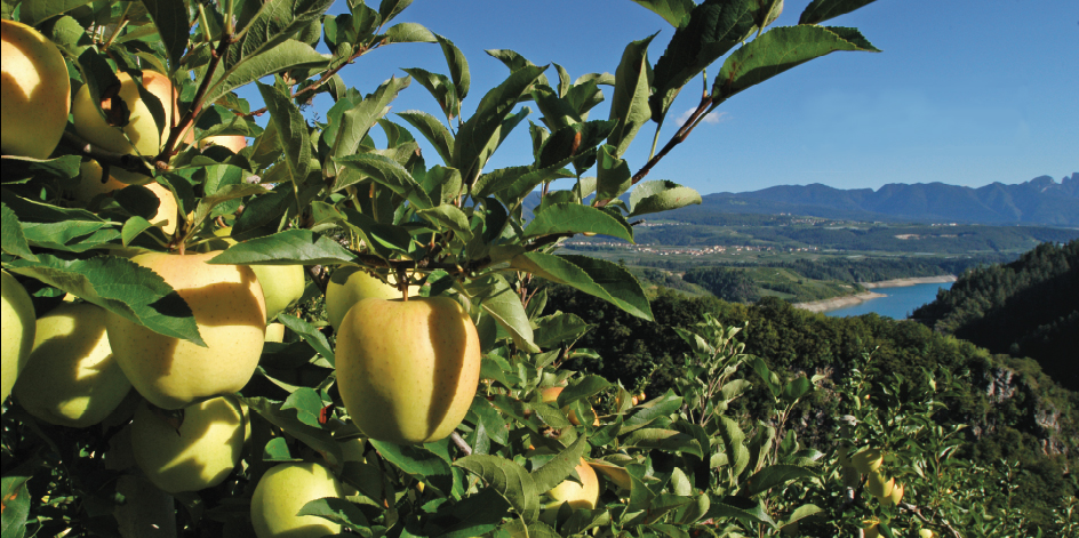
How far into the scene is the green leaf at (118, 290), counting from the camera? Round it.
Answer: about 12 inches
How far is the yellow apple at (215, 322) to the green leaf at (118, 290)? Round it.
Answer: about 2 inches
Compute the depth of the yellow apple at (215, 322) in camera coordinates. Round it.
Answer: about 12 inches
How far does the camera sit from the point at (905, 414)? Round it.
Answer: about 15 inches
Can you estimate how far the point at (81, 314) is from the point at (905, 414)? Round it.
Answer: about 18 inches
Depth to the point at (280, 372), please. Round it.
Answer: about 13 inches
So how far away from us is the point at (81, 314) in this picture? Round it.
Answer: about 12 inches
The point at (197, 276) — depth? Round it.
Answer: about 12 inches
